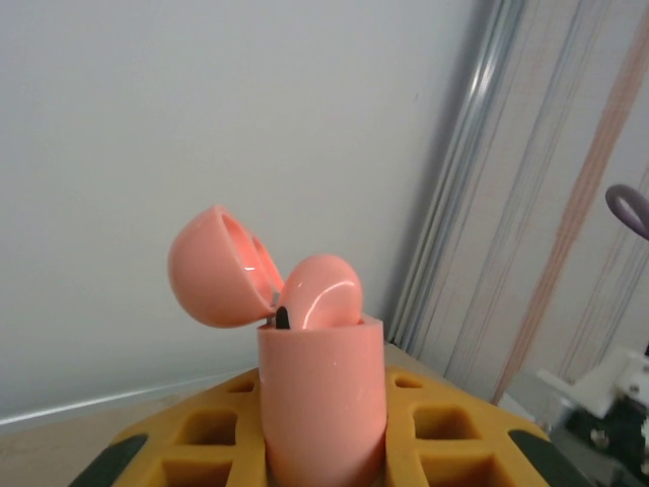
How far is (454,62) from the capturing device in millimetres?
850

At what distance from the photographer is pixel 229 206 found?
2.041 ft

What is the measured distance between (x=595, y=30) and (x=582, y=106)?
0.129 meters

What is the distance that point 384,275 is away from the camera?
0.952m

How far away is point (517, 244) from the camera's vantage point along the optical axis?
776 mm

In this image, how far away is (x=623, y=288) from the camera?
0.650 m

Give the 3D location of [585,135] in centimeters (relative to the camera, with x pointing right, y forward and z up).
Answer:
(46.8, 69.6, 19.1)

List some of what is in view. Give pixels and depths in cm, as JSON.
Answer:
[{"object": "open charging case", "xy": [322, 406], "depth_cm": 6.0}, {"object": "lid", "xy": [218, 269], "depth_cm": 7.3}]

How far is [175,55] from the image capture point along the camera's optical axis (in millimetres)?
499

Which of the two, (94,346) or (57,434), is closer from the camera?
(57,434)

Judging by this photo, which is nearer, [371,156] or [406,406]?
[406,406]

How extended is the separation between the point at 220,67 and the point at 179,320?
0.385 metres

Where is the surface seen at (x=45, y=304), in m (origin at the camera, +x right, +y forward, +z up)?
(-0.351, 0.501, -0.078)

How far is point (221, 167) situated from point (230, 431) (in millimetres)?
557

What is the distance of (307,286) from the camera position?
7.1 cm

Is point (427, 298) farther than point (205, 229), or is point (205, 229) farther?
point (427, 298)

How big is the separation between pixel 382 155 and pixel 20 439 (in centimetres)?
70.6

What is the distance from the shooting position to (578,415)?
161 mm
